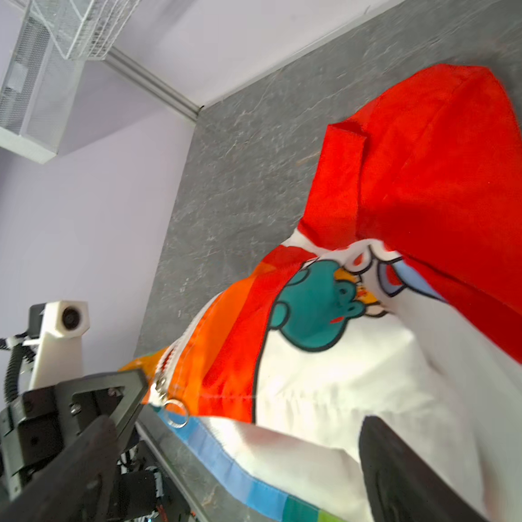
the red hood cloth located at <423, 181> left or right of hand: right
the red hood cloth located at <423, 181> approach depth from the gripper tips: 23 centimeters
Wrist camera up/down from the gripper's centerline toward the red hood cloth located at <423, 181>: up
